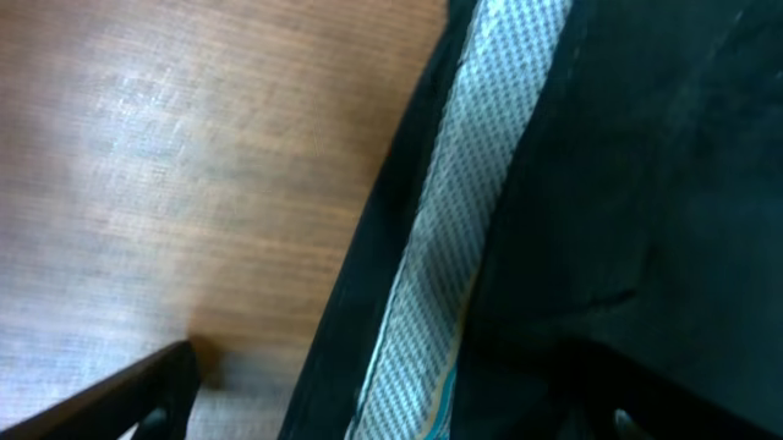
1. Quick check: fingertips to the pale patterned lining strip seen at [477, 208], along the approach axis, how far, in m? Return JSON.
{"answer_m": 0.023}
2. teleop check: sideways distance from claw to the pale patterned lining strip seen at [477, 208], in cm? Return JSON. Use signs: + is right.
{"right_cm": 2.3}
